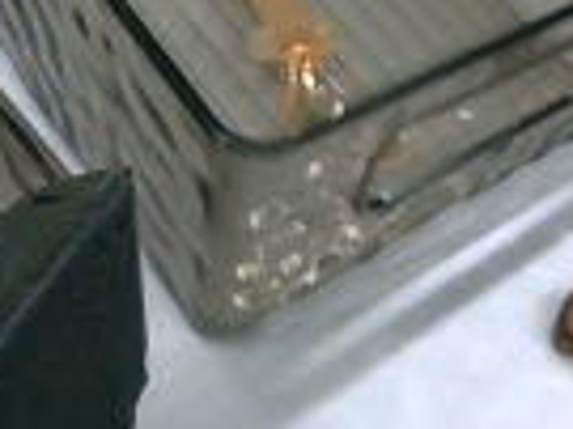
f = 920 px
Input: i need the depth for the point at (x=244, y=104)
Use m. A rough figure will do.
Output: 0.26 m
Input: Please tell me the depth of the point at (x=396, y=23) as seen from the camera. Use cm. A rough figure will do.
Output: 29 cm
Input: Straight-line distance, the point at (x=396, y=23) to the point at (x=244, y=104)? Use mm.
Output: 62 mm
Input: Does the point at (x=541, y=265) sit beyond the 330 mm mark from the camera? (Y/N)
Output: N
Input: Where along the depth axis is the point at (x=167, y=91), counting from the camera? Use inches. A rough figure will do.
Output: 7 in
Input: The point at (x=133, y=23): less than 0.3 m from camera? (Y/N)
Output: Y
